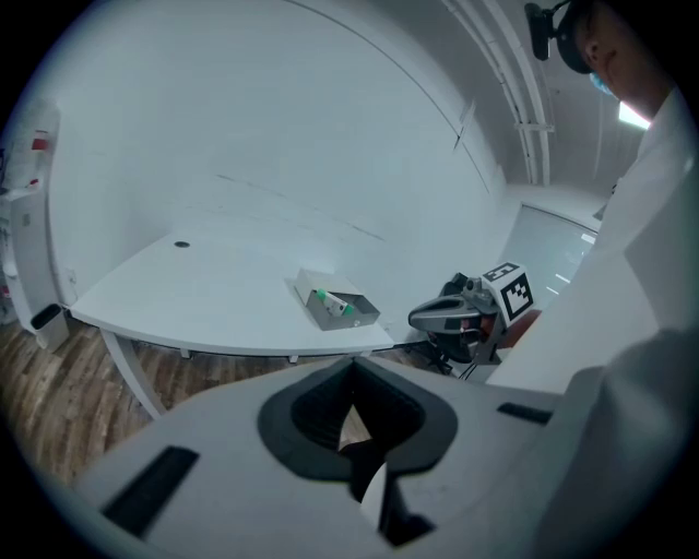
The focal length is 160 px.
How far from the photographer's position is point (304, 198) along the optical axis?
0.746 metres

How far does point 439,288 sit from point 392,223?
3.413ft

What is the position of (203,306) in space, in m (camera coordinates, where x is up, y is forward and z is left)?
(-0.067, 0.318, 0.357)

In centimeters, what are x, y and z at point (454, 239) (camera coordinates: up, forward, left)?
(37.8, 142.4, -100.3)

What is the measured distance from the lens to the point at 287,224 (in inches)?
30.11

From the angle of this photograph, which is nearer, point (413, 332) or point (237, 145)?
point (237, 145)

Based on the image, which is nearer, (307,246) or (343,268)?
(307,246)

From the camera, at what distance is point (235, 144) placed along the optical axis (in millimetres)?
499

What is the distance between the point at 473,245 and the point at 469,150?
3.344 feet

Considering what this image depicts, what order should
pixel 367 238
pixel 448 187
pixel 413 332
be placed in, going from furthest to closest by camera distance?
pixel 413 332 → pixel 448 187 → pixel 367 238

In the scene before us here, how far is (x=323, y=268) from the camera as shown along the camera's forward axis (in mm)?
958

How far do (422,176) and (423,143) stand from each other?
9.04 inches

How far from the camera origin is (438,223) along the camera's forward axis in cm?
123.3

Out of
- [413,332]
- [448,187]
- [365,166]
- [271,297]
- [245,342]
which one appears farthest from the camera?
[413,332]

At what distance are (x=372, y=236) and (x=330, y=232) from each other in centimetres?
28.5

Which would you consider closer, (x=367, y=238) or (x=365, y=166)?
(x=365, y=166)

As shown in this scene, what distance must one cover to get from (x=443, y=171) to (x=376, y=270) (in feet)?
3.079

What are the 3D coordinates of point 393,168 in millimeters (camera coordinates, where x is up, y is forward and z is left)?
(666, 874, -257)

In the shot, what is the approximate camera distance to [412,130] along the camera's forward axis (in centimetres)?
80.2

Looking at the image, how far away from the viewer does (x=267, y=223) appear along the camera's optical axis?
0.717m

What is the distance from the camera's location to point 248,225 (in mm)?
679

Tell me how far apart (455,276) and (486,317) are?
1.831m

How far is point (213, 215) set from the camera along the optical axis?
58.4cm
